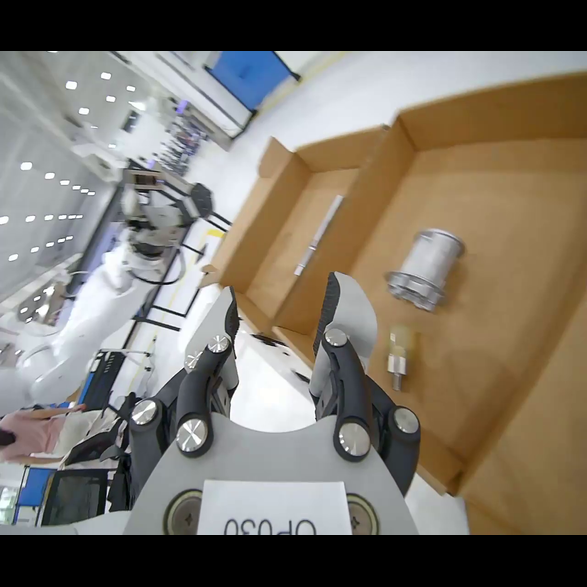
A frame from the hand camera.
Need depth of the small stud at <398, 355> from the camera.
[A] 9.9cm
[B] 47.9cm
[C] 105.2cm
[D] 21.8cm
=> [D]
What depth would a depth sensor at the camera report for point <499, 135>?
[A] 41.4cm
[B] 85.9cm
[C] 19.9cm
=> [C]
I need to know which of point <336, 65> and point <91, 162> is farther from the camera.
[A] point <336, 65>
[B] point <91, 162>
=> [B]
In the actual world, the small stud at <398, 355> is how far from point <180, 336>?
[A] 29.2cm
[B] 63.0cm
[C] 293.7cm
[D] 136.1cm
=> [B]
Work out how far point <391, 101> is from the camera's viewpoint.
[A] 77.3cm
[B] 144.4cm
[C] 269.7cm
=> [B]
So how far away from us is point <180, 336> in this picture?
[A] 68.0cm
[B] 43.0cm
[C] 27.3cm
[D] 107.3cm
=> [A]
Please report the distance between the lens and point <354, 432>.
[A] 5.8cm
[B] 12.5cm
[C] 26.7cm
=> [A]
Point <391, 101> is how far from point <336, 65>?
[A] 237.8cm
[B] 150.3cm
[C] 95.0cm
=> [B]
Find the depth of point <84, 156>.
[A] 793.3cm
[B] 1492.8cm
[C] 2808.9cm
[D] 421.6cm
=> [D]
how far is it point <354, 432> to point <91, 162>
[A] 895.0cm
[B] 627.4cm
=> [B]
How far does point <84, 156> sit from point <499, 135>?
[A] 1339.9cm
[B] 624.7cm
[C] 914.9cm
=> [B]
